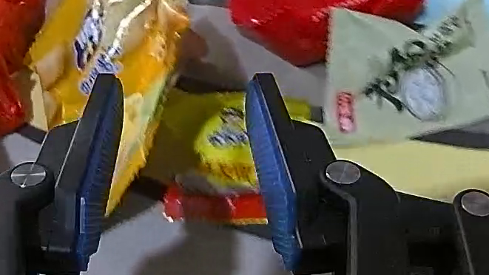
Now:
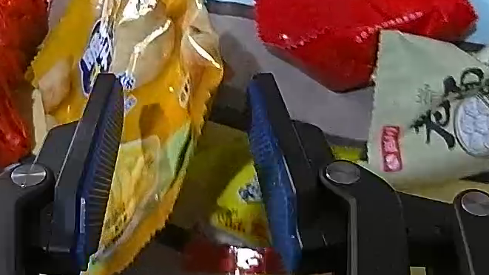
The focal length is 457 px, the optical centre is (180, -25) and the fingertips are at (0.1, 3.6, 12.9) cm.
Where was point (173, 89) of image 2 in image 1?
[152, 52]
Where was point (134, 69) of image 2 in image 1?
[120, 39]
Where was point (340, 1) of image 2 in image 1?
out of view
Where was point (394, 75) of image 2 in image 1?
[345, 47]
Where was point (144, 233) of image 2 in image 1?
[124, 183]
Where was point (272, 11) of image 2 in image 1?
[244, 0]
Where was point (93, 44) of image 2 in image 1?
[86, 26]
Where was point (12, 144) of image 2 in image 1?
[8, 112]
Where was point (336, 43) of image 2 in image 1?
[297, 22]
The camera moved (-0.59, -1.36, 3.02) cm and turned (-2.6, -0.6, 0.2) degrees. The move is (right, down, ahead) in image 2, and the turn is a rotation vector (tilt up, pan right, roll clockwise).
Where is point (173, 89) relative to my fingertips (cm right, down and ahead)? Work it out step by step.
Same point in image 1: (152, 52)
Lens distortion: small
Without the rotation = (152, 52) rotated by (2.6, 0.6, -0.2) degrees = (157, 31)
Shift in y = 31 - 89 = -58 px
Pixels from centre = 31 - (-25) = 56 px
Depth = (focal length * move down - pixels from centre * move ahead) / shift = (457 * (-1.36) - 56 * 3.02) / (-58) = (-621.52 - 169.12) / (-58) = -790.64 / (-58) = 13.6 cm
Right of the camera = (x - centre x) * depth / focal length = (173 - 180) * 13.6 / 457 = -0.2 cm
Down from the camera = (y - centre y) * depth / focal length = (89 - (-25)) * 13.6 / 457 = 3.4 cm
From the fingertips = (right, down, depth) - fingertips = (-0.2, 3.4, 13.6) - (0.1, 3.6, 12.9) = (-0.3, -0.2, 0.7) cm
Between the fingers? maybe
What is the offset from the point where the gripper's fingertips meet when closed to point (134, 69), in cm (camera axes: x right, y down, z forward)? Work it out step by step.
Same point in image 1: (120, 39)
Lens distortion: small
Without the rotation = (120, 39) rotated by (2.6, 0.6, -0.2) degrees = (125, 18)
Shift in y = 18 - 69 = -51 px
Pixels from centre = 18 - (-25) = 43 px
Depth = (focal length * move down - pixels from centre * move ahead) / shift = (457 * (-1.36) - 43 * 3.02) / (-51) = (-621.52 - 129.86) / (-51) = -751.38 / (-51) = 14.7 cm
Right of the camera = (x - centre x) * depth / focal length = (134 - 180) * 14.7 / 457 = -1.5 cm
Down from the camera = (y - centre y) * depth / focal length = (69 - (-25)) * 14.7 / 457 = 3.0 cm
From the fingertips = (right, down, depth) - fingertips = (-1.5, 3.0, 14.7) - (0.1, 3.6, 12.9) = (-1.6, -0.6, 1.8) cm
Between the fingers? no
